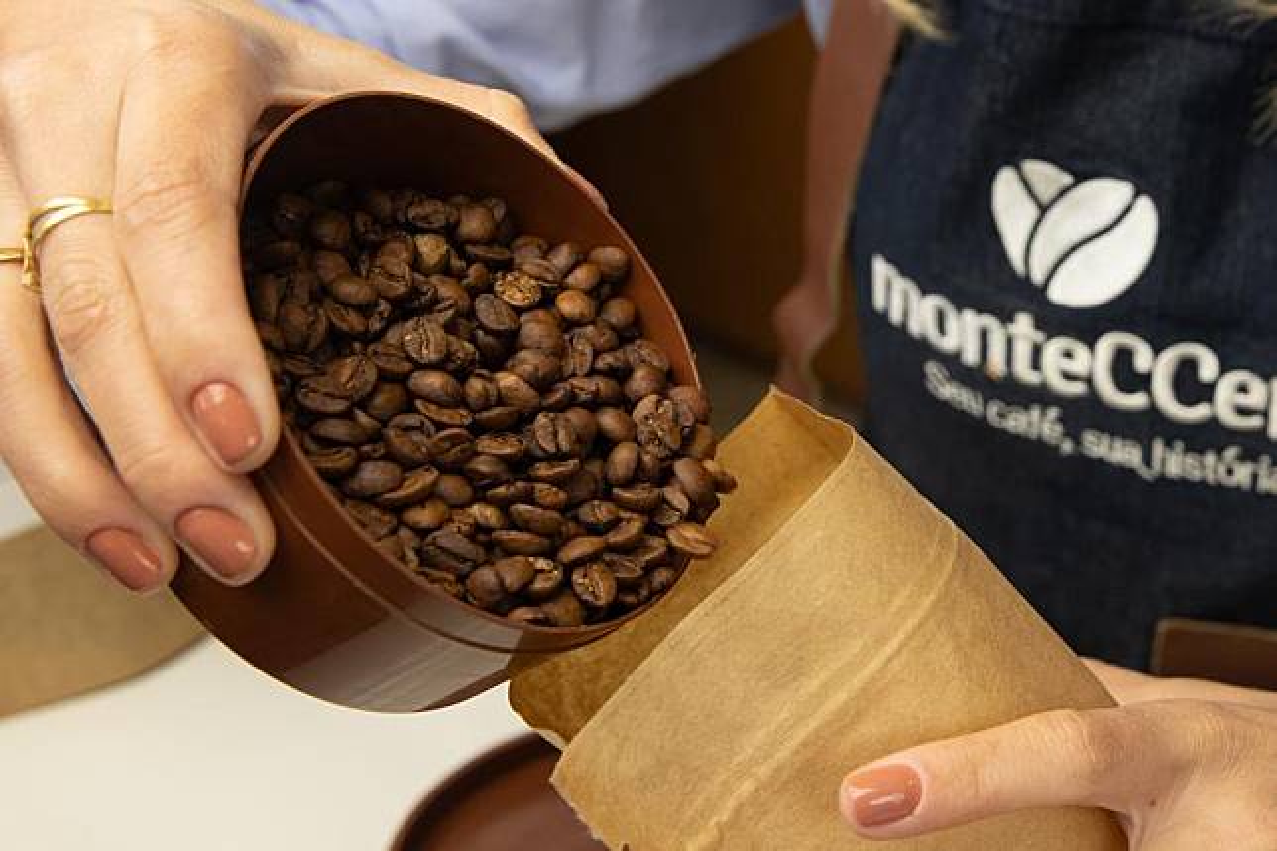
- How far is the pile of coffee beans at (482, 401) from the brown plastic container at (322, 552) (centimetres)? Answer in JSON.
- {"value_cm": 5.1}
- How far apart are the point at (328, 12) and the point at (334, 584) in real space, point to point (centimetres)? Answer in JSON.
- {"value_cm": 27.9}
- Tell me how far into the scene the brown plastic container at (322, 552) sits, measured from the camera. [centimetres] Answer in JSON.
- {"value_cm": 39.5}
